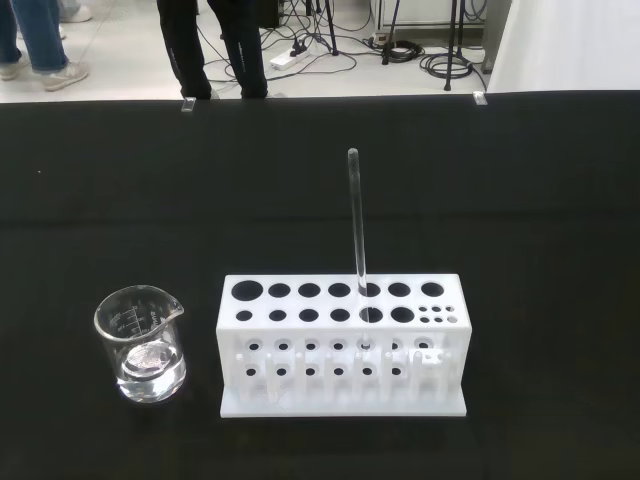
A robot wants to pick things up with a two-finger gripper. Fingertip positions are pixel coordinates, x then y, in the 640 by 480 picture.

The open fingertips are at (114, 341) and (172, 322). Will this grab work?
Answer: No

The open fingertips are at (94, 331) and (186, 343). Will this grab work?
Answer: Yes

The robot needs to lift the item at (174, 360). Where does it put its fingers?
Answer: [[92, 348], [192, 315]]

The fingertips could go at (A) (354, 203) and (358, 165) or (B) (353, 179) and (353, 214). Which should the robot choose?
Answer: A

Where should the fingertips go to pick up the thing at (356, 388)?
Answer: [[342, 173], [343, 194]]

